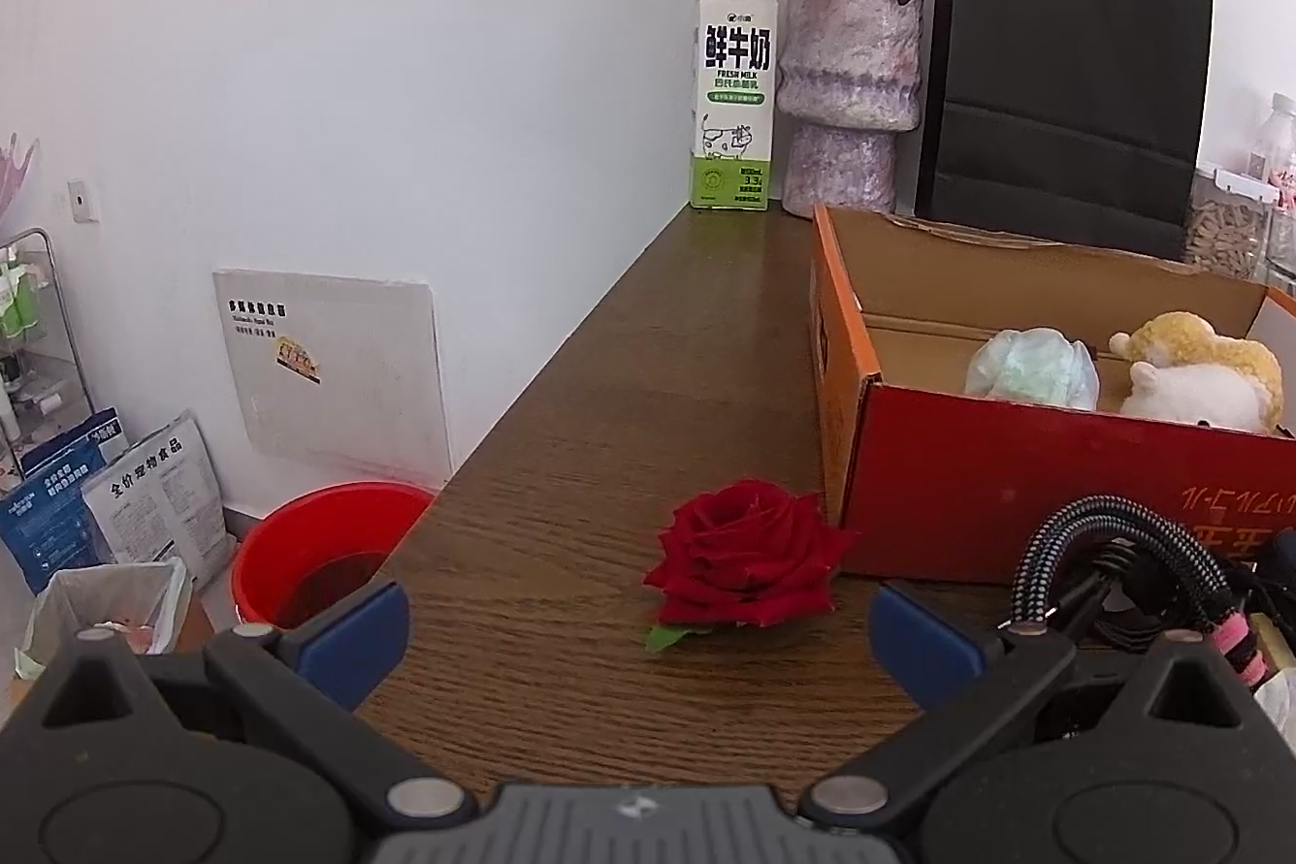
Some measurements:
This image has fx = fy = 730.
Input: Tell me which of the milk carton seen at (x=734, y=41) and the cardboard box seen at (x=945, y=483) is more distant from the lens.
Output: milk carton
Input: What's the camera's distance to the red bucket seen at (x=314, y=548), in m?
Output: 1.009
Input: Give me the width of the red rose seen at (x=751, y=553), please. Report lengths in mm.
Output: 53
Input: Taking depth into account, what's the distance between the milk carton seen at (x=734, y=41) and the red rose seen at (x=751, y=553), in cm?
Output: 53.8
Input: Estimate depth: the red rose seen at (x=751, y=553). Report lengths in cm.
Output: 19.5
